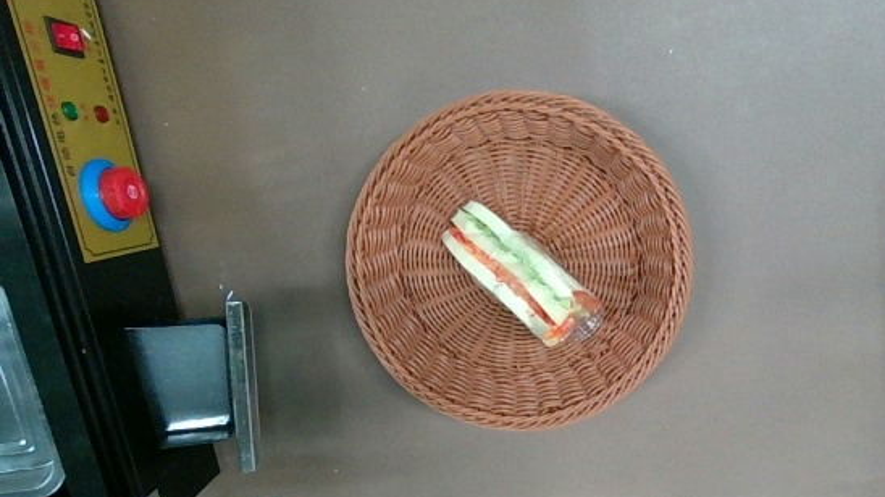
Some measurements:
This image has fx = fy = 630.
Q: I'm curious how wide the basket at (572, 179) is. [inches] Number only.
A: 11
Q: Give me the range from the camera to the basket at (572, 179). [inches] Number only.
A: 21
